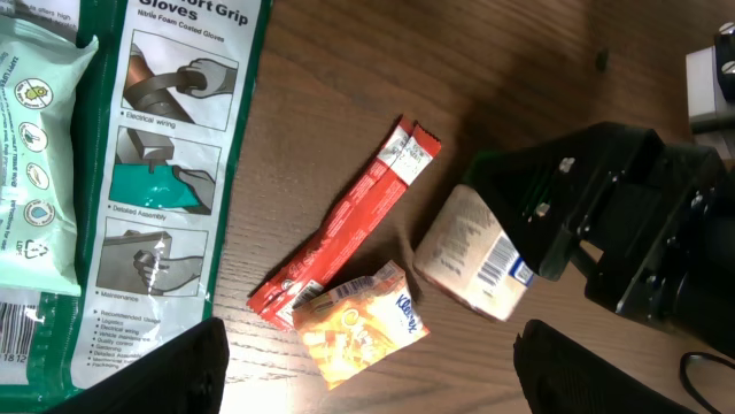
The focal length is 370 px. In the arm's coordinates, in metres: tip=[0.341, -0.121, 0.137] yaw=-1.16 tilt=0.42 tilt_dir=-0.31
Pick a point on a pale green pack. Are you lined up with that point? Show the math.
Pale green pack: pixel (44, 63)
Where the gripper would land: (303, 228)
Error right in the image ≈ -0.112 m
Error up in the image ≈ 0.084 m
Image right, in the arm's axes = (cos(yaw), sin(yaw)) = (cos(-1.16), sin(-1.16)) = (0.399, -0.917)
Image up, in the arm's axes = (-sin(yaw), cos(yaw)) = (0.917, 0.399)
Move = error right × image right + error up × image up = -0.112 × (0.399, -0.917) + 0.084 × (0.917, 0.399) = (0.032, 0.136) m
New position = tip + move = (0.341, -0.121) + (0.032, 0.136) = (0.373, 0.015) m
Distance to move = √(0.032² + 0.136²) = 0.140 m
Lined up (within 0.02 m)? 0.140 ≥ 0.02, so no
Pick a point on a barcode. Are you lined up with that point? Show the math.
Barcode: pixel (16, 321)
Where the gripper would land: (303, 228)
Error right in the image ≈ -0.148 m
Error up in the image ≈ -0.040 m
Image right, in the arm's axes = (cos(yaw), sin(yaw)) = (cos(-1.16), sin(-1.16)) = (0.399, -0.917)
Image up, in the arm's axes = (-sin(yaw), cos(yaw)) = (0.917, 0.399)
Move = error right × image right + error up × image up = -0.148 × (0.399, -0.917) + (-0.040) × (0.917, 0.399) = (-0.096, 0.120) m
New position = tip + move = (0.341, -0.121) + (-0.096, 0.120) = (0.245, -0.001) m
Distance to move = √((-0.096)² + 0.120²) = 0.154 m
Lined up (within 0.02 m)? 0.154 ≥ 0.02, so no
